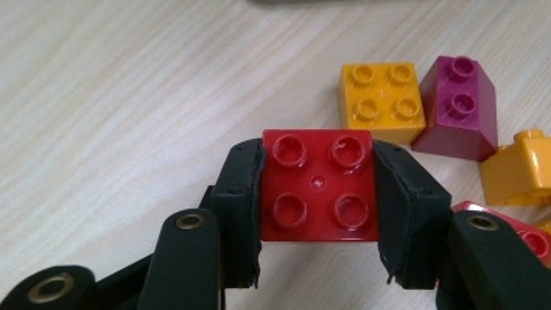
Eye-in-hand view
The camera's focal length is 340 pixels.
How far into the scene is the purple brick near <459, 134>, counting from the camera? 13.1 centimetres.
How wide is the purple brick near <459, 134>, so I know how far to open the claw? 3.1 centimetres.
